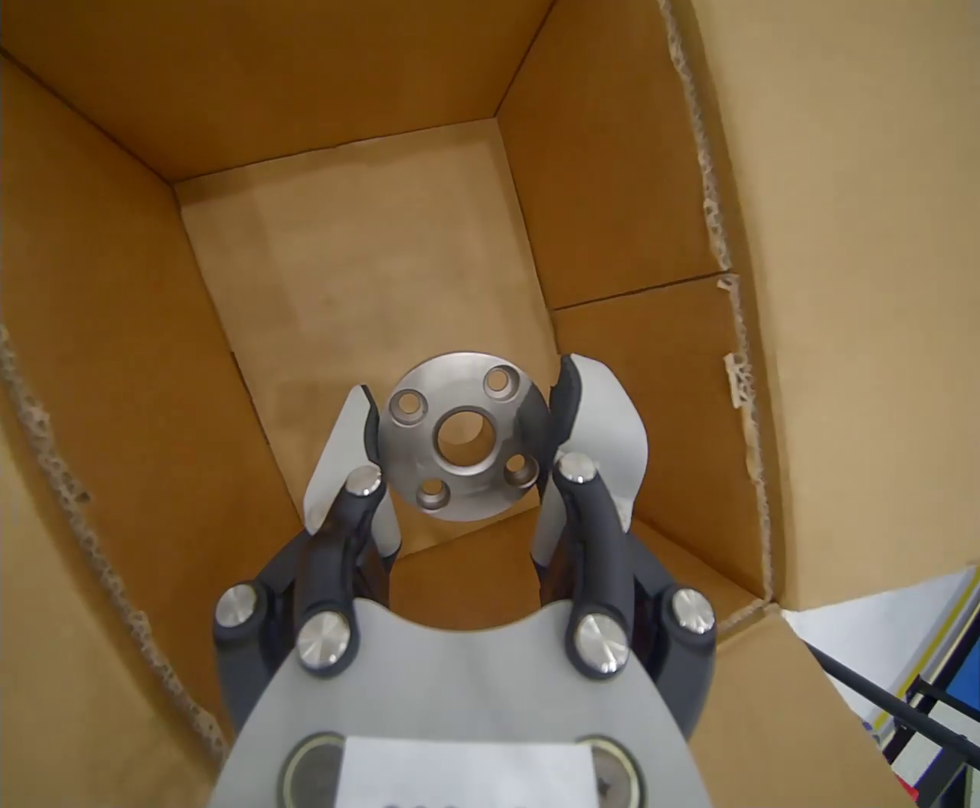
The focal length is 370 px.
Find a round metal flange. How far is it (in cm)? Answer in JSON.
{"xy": [447, 386], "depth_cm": 11.0}
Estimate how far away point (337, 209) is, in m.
0.235
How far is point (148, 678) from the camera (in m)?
0.103
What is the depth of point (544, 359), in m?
0.278
